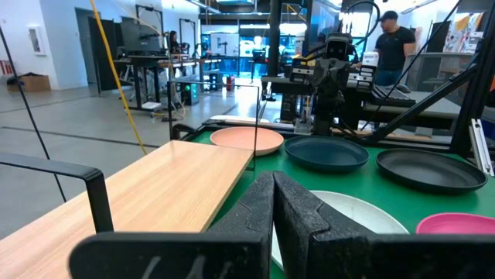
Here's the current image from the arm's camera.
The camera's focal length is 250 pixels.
Specify the displacement of the fingertips to the white plate @ [360, 210], resolved along the gripper's left-right, up-down and forward-back axes.
[1] 16.4 centimeters right / 18.1 centimeters up / 23.9 centimeters forward
[2] 16.4 centimeters left / 18.1 centimeters down / 23.9 centimeters forward
[3] 16.4 centimeters right / 18.1 centimeters down / 23.9 centimeters forward
[4] 16.4 centimeters left / 18.1 centimeters up / 23.9 centimeters forward
Answer: 3
